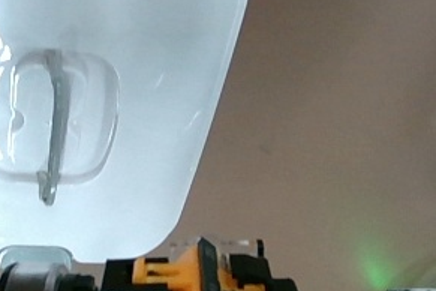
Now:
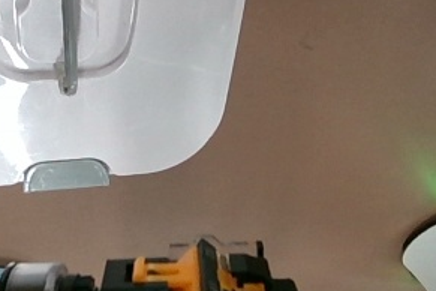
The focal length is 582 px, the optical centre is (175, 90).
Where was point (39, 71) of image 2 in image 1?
[24, 175]
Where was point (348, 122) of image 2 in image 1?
[297, 215]
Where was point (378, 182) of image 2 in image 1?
[320, 269]
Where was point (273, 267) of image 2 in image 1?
out of view
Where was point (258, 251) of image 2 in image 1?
on the gripper
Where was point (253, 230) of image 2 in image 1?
out of view
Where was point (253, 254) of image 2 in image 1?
on the gripper
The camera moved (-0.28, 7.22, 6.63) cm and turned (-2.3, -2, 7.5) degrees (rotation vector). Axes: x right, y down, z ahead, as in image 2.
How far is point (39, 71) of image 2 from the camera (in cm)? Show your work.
Same point in image 1: (24, 175)
Lens distortion: small
Without the rotation = (24, 175) rotated by (2.3, 2, -7.5) degrees = (57, 168)
Shift in y = 168 - 71 = 97 px
Pixels from centre = 168 - 90 = 78 px
Depth = (focal length · move down - pixels from centre · move ahead) / shift = (582 · 7.22 - 78 · 6.63) / 97 = (4202.04 - 517.14) / 97 = 3684.9 / 97 = 38.0 cm
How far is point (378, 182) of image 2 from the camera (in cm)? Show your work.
Same point in image 1: (320, 269)
Lens distortion: small
Without the rotation = (320, 269) rotated by (2.3, 2, -7.5) degrees = (361, 224)
Shift in y = 224 - 182 = 42 px
Pixels from centre = 224 - 90 = 134 px
Depth = (focal length · move down - pixels from centre · move ahead) / shift = (582 · 7.22 - 134 · 6.63) / 42 = (4202.04 - 888.42) / 42 = 3313.62 / 42 = 78.9 cm
